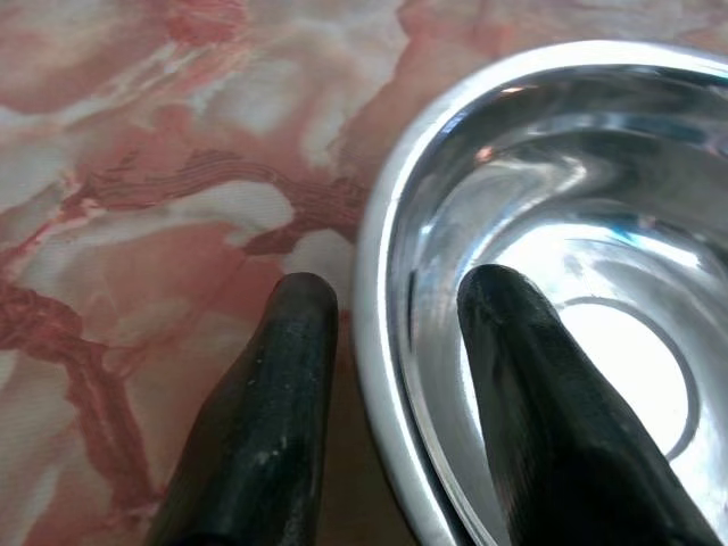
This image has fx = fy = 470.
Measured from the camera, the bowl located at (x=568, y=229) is 0.149 m away.
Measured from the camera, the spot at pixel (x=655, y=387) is 0.134 m away.
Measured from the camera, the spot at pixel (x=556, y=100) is 0.124 m away.
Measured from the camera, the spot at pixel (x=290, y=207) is 0.141 m away.
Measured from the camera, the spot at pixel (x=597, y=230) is 0.150 m away.
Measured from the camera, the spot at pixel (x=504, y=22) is 0.210 m away.
